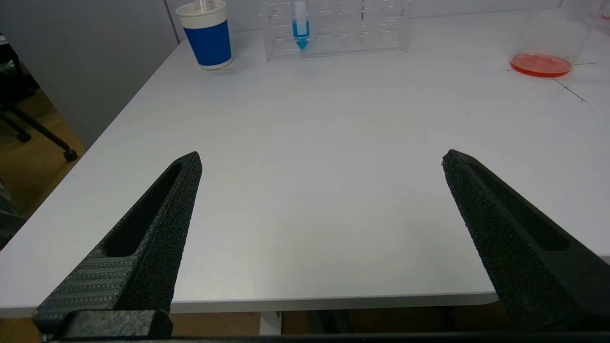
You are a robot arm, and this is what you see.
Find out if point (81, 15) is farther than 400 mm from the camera yes
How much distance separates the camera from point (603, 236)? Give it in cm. about 23.0 cm
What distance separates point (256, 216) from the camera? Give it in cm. about 27.3 cm
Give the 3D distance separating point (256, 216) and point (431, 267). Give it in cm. about 14.7 cm
